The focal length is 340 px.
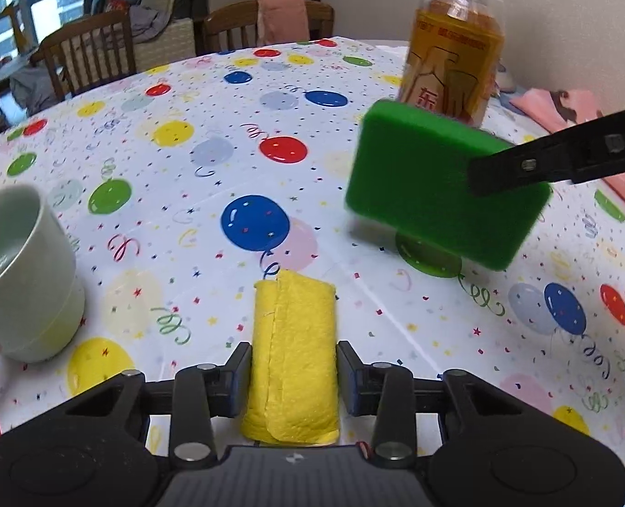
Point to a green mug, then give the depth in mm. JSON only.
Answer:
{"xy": [7, 278], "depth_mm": 100}

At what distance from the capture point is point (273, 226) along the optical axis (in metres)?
0.224

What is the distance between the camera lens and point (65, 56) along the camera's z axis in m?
1.072

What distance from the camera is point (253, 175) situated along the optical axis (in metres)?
0.258

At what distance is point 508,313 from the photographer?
0.190 m

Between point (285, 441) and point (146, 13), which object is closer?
point (285, 441)

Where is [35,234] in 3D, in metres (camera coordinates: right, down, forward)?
(-0.120, -0.010, 0.114)

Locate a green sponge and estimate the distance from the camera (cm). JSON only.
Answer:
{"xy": [443, 183], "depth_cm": 16.6}

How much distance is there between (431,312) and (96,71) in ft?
5.747

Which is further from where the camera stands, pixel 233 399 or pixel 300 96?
pixel 300 96

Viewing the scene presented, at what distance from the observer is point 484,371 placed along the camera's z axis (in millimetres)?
164

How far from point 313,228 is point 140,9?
190.2cm

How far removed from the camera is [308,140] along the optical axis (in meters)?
0.298

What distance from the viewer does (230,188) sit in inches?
9.72

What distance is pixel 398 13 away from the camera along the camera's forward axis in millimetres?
739

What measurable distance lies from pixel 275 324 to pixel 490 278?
0.148m

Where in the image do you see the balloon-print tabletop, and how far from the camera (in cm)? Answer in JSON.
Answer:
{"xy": [204, 114], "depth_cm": 32.6}

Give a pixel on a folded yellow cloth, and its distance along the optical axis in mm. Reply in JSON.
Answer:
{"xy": [292, 366], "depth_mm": 139}

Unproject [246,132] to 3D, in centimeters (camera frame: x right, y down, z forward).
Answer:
(-6.0, -11.3, 30.4)

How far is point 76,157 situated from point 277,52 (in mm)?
352

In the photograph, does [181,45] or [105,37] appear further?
[181,45]
